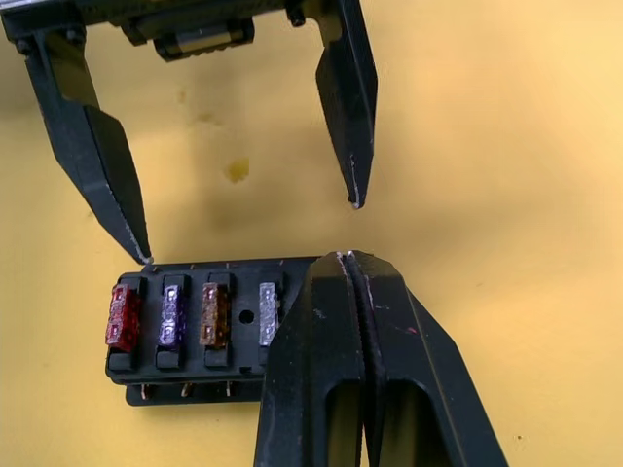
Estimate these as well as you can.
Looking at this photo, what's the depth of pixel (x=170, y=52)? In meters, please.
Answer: 0.137 m
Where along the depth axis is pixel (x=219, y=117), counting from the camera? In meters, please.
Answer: 0.182 m
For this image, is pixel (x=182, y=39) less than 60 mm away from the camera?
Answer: No
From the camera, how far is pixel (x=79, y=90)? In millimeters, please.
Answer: 114 mm
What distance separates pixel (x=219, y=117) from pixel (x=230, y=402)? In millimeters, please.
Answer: 125 mm
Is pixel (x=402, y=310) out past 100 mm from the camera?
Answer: No
